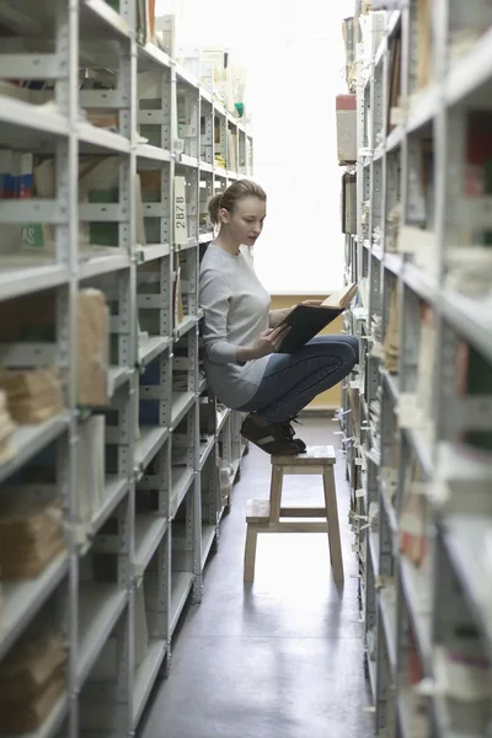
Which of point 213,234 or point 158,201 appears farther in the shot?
point 213,234

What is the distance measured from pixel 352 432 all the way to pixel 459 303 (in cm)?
468

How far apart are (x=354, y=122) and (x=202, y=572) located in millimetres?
2485

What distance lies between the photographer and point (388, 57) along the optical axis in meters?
3.07

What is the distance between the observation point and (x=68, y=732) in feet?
8.08

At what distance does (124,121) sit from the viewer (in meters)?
2.98

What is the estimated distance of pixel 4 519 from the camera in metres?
2.30

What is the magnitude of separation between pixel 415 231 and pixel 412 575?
76 centimetres

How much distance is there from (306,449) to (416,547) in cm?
265

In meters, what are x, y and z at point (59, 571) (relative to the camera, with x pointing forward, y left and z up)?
(2.29, 0.40, -0.43)

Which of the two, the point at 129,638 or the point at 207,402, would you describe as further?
the point at 207,402

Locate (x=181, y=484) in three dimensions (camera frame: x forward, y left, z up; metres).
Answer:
(4.29, 0.26, -0.46)

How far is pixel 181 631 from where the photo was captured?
4344 mm

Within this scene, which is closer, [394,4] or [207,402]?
[394,4]

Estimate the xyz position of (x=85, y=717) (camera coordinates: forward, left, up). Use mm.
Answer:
(3217, 483, -1050)

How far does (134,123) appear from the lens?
118 inches

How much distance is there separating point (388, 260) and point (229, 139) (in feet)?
11.8

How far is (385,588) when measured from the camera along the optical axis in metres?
3.15

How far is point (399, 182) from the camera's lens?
3244 mm

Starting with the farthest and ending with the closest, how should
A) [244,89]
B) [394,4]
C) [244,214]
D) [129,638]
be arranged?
[244,89] → [244,214] → [129,638] → [394,4]

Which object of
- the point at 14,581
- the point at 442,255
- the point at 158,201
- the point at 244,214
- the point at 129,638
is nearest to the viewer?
the point at 442,255

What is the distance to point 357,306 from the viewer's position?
204 inches

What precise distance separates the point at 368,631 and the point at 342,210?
3.05m
